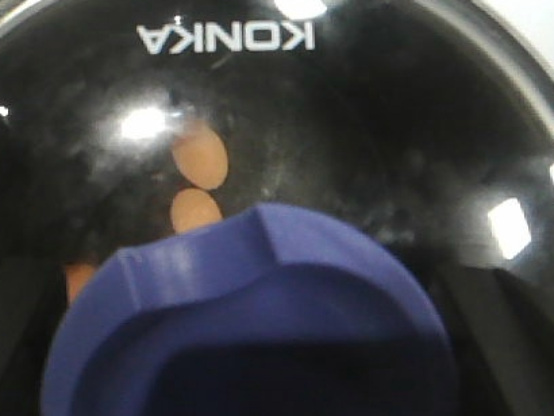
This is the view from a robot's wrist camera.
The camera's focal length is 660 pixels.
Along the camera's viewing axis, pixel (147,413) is 9 centimetres out.
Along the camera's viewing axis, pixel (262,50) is 14 centimetres out.
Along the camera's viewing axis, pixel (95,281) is 8 centimetres out.
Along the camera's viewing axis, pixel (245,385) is 9 centimetres out.
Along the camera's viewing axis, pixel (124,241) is 14 centimetres out.
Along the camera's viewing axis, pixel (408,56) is 14 centimetres out.
